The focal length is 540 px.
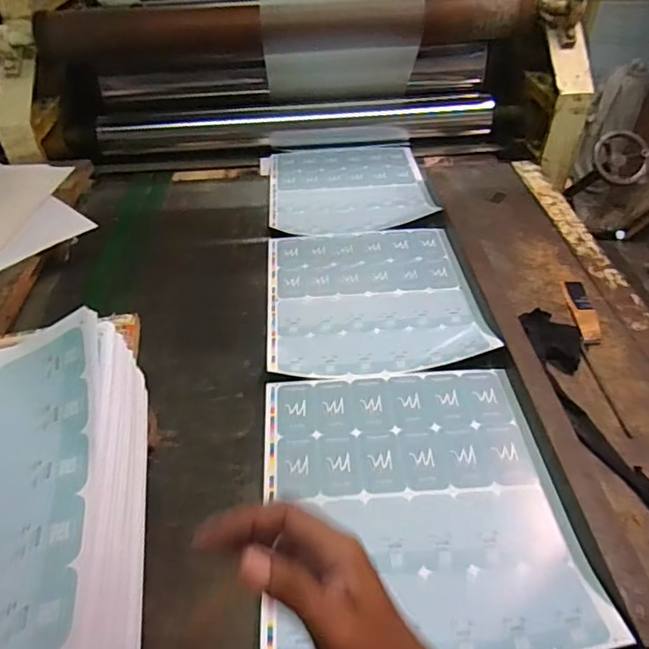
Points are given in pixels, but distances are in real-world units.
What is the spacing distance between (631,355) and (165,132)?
1.158 metres

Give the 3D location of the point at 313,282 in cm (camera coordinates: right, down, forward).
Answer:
(-2.2, -7.8, 100.4)

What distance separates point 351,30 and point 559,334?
81.5 cm

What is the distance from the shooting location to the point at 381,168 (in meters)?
1.327

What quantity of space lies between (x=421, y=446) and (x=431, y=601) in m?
0.199

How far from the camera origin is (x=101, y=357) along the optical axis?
50.1cm

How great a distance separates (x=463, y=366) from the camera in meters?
0.847

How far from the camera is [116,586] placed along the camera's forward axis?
414 millimetres

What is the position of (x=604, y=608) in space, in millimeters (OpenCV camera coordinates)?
(282, 287, 560)

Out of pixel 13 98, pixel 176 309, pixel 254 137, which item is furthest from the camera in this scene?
pixel 254 137

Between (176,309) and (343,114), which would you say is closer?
(176,309)

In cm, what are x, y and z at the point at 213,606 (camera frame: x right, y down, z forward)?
(-12.4, 31.5, 60.3)

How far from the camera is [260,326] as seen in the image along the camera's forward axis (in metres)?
0.914

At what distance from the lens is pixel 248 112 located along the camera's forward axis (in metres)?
1.381

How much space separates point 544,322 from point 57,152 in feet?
4.007

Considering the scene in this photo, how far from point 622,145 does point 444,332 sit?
2.350 feet

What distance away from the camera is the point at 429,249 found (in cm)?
106.9

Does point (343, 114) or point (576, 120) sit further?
point (343, 114)

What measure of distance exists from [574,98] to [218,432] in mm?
1078

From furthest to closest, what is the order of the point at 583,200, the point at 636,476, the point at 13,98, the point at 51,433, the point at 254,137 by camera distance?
the point at 583,200 → the point at 254,137 → the point at 13,98 → the point at 636,476 → the point at 51,433

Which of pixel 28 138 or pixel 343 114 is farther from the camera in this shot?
pixel 343 114

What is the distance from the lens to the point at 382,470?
0.708 meters

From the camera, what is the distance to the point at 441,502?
67.4 centimetres
